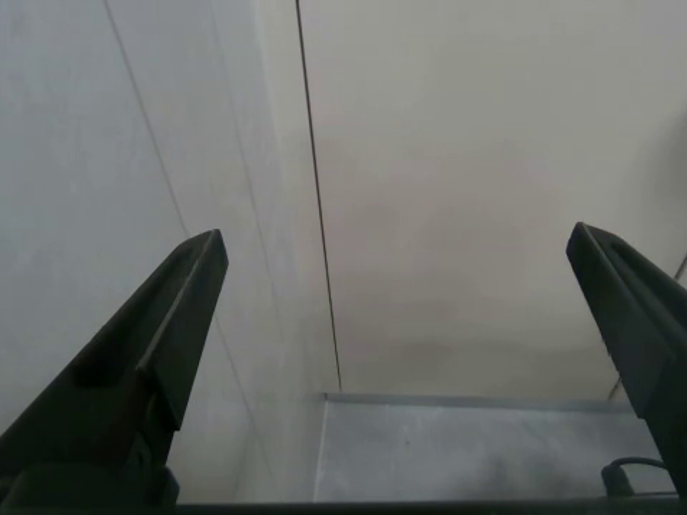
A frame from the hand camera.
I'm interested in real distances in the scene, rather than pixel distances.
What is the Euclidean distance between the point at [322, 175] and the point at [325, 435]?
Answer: 49.5 cm.
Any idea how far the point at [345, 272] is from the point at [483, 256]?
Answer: 15.4 cm.
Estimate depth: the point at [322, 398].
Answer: 75.8 cm.
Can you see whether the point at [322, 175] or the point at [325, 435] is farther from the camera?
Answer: The point at [325, 435].
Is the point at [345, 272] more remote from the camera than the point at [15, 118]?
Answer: Yes.
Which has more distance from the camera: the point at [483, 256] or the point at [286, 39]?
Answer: The point at [483, 256].
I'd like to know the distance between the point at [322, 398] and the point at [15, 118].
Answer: 68.2 cm.
